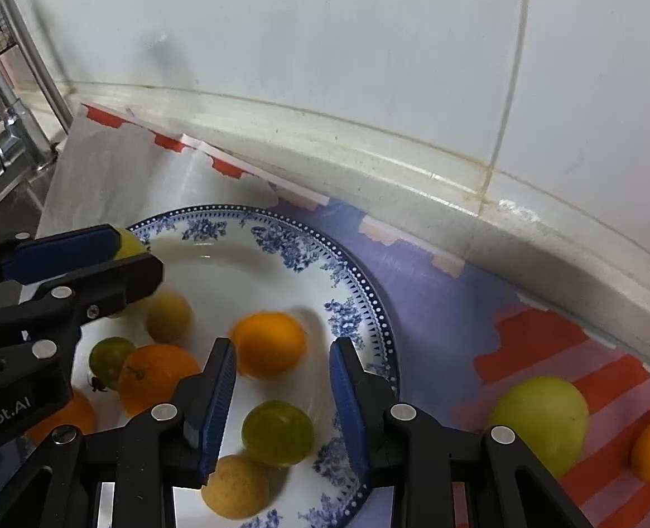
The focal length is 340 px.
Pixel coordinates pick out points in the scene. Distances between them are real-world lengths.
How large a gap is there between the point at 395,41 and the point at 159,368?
17.1cm

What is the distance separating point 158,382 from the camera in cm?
12.2

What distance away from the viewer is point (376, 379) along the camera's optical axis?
9.6 cm

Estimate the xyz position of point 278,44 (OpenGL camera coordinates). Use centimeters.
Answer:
(-2.1, 11.7, -15.4)

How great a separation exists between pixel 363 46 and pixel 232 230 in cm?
12.8

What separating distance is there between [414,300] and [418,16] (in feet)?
0.44

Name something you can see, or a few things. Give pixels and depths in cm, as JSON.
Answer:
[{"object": "green fruit", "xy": [540, 421], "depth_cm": 10.0}]

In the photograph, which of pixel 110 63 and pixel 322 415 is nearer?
pixel 322 415

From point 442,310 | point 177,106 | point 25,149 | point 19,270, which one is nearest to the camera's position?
point 19,270

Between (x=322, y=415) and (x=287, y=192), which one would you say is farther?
(x=287, y=192)

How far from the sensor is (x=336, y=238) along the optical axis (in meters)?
0.19

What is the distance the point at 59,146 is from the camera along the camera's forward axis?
332 millimetres

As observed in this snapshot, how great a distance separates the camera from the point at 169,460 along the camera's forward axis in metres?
0.06

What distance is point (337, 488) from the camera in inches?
4.60

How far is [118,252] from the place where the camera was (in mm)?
145

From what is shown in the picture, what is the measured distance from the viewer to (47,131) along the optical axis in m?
0.36

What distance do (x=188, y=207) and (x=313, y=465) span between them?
0.563 ft

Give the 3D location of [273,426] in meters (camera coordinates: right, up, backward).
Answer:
(-0.019, -0.063, -0.121)
